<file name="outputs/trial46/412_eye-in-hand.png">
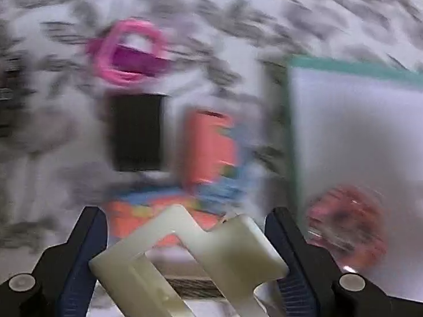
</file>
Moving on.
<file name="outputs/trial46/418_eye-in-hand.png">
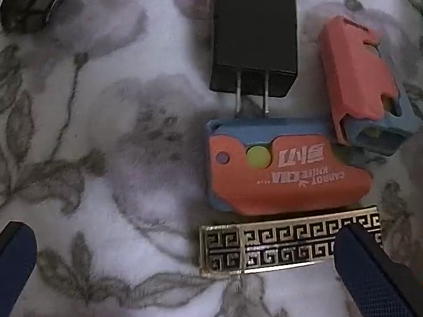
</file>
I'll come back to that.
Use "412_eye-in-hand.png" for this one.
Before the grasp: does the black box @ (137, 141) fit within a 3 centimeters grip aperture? No.
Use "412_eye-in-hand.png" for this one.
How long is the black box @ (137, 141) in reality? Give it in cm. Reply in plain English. I'd put the black box @ (137, 141) at 5.8 centimeters.
